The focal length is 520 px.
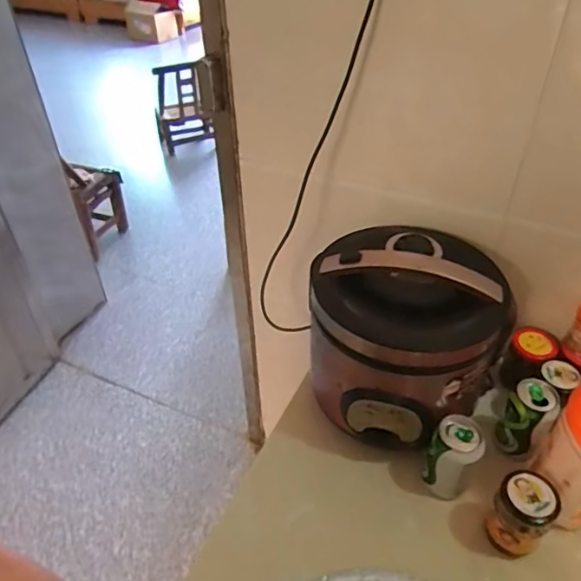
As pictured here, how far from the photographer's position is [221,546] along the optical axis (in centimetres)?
67.0

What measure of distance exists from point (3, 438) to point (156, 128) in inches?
60.41

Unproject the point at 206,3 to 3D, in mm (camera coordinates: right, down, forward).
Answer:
(-118, -404, 727)

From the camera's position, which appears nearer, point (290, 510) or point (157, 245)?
point (290, 510)

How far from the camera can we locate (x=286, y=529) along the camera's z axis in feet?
2.272

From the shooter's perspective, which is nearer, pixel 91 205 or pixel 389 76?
pixel 389 76

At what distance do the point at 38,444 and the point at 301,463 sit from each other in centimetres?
94.6

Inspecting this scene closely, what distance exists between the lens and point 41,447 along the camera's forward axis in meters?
1.364

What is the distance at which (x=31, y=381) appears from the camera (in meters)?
1.473

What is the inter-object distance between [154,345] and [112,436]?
320 mm

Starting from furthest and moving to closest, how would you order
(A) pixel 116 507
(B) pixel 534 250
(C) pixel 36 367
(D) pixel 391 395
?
(C) pixel 36 367
(A) pixel 116 507
(B) pixel 534 250
(D) pixel 391 395

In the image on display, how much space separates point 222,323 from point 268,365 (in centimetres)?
57.5

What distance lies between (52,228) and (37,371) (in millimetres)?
415

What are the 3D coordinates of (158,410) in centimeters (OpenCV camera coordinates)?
(-37.4, 34.0, 146.3)

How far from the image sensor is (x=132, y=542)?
1.209m

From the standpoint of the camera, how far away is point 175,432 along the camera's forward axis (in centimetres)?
140.4

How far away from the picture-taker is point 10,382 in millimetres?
1400

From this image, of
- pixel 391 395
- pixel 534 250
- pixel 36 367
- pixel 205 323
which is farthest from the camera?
pixel 205 323

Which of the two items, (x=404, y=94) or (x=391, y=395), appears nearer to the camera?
(x=391, y=395)

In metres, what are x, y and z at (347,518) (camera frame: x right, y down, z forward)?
(0.077, 0.309, 0.698)

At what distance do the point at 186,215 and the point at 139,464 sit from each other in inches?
38.46

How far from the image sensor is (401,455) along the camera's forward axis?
2.373 feet

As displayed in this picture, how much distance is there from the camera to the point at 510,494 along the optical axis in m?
0.597
